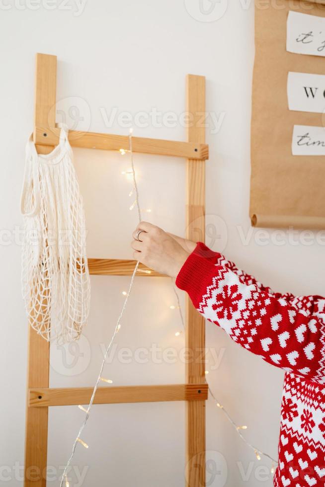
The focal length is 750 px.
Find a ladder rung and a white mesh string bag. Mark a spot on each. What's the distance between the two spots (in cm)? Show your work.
Ladder rung: at (116, 394), depth ≈ 179.3 cm
White mesh string bag: at (53, 244), depth ≈ 173.3 cm
Gap across the image ≈ 38.3 cm
Depth gap = 179.3 − 173.3 = 6.0 cm
Distance = √(gap across the image² + depth gap²) = √(38.3² + 6.0²) = 38.8 cm
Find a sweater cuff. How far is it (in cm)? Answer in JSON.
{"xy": [197, 274], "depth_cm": 150.5}
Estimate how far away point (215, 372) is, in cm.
195.3
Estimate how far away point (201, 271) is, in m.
1.506
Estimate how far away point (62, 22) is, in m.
1.892
